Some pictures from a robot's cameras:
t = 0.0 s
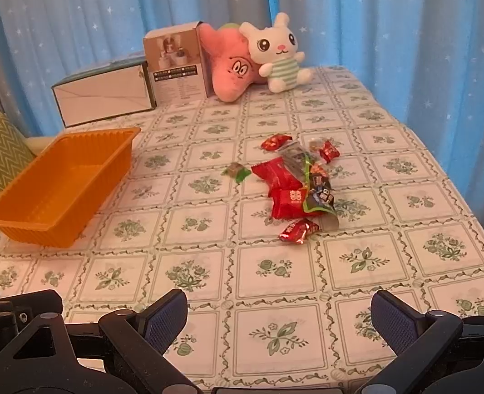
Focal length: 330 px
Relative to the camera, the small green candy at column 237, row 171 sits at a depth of 511 mm.
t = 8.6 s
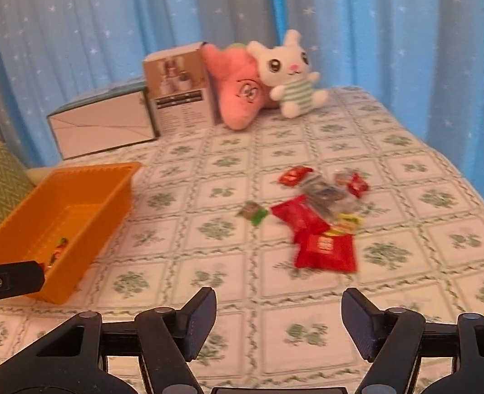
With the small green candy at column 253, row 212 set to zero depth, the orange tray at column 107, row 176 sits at 91 mm.
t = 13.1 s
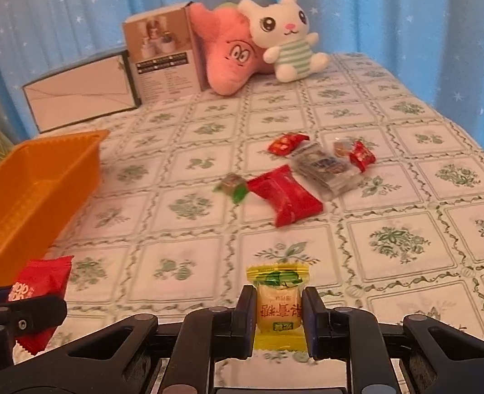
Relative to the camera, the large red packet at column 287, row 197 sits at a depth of 311 mm.
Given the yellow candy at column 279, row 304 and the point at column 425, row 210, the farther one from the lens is the point at column 425, row 210.
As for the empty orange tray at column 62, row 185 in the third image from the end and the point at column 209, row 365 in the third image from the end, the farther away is the empty orange tray at column 62, row 185 in the third image from the end.
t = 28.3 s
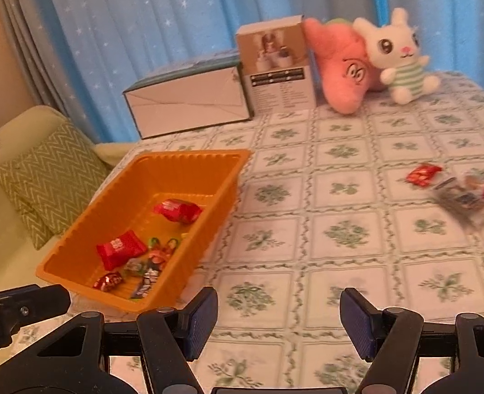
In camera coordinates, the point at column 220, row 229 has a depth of 448 mm.
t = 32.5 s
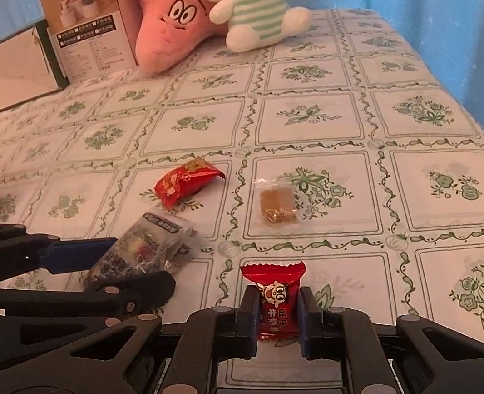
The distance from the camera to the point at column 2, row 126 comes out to 448 mm.
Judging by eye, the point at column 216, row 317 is 91 mm from the camera.
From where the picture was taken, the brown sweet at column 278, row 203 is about 212 mm away.
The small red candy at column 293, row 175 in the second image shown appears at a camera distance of 498 mm.
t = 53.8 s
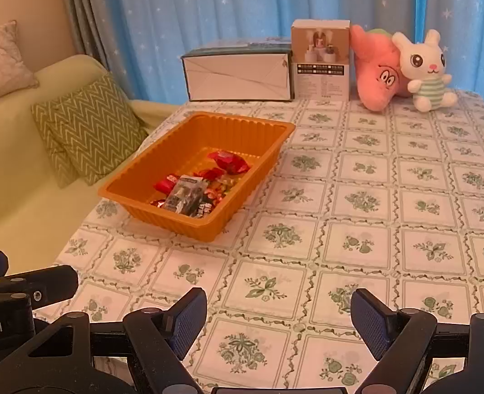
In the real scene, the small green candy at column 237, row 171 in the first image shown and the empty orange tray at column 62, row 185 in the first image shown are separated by 354 mm, point to point.
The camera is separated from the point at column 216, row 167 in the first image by 552 mm.
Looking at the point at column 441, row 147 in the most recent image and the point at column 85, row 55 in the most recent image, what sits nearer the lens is the point at column 441, row 147 in the most recent image.
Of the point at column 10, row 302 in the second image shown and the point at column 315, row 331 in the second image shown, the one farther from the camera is the point at column 10, row 302 in the second image shown.
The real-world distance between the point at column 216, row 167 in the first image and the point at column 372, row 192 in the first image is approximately 249 mm.
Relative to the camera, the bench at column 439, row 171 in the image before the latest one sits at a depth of 207 mm.
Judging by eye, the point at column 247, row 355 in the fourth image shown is 291 mm from the camera.
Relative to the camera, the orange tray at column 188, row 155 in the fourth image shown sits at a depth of 502 mm.
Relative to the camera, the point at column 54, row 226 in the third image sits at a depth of 361 mm.
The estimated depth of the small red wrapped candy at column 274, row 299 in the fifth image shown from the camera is 128 mm.
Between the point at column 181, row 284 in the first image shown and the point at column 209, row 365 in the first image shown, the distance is 109 mm.
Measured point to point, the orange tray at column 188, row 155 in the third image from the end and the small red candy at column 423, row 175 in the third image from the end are 334 mm apart.
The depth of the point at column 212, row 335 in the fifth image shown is 79 mm.
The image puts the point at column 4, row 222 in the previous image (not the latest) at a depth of 272 mm.
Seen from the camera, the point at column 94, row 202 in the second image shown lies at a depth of 562 mm.
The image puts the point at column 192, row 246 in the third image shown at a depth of 318 mm.
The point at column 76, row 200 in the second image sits 572 mm from the camera.
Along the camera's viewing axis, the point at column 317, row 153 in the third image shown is 370 mm out.
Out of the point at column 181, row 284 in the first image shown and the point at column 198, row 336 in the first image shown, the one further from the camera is the point at column 181, row 284 in the first image shown.
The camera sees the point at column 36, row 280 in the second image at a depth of 170 mm.
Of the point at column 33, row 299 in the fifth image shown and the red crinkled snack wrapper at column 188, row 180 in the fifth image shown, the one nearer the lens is the point at column 33, row 299 in the fifth image shown.
